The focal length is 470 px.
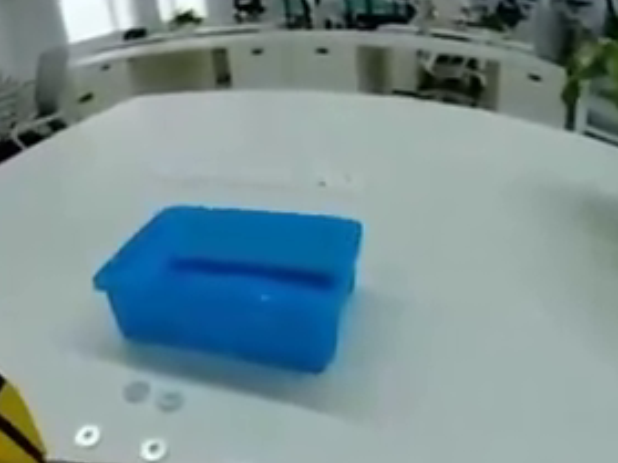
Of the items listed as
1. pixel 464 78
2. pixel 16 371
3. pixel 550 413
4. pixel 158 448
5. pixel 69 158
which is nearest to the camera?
pixel 158 448

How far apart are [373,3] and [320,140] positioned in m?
4.73

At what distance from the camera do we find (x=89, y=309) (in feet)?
1.14

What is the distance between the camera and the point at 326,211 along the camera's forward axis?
492 mm

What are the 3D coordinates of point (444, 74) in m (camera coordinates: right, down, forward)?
(1.277, -1.485, 4.050)

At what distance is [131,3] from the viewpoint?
5029 mm

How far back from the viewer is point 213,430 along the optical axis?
0.24 m

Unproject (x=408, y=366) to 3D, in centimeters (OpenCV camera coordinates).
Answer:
(6.7, 8.4, 29.3)

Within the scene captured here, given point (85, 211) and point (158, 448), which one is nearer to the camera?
point (158, 448)

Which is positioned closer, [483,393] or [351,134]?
[483,393]

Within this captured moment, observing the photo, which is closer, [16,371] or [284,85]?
[16,371]

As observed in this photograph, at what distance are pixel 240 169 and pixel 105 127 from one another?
18.71 inches

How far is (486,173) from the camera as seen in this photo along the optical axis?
61.2 cm

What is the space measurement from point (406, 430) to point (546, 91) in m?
2.47

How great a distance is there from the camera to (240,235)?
38.0 centimetres

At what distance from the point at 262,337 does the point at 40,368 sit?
0.538 feet

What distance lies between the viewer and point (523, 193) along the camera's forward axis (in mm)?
561

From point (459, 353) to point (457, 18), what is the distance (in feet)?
16.51

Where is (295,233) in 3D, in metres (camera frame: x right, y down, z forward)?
(-0.010, 0.002, 0.368)

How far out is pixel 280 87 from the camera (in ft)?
8.80

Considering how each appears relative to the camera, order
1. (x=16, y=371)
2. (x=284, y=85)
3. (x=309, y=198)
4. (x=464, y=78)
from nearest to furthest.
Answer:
1. (x=16, y=371)
2. (x=309, y=198)
3. (x=284, y=85)
4. (x=464, y=78)

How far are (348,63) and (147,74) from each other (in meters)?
1.49

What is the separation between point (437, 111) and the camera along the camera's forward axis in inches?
36.19
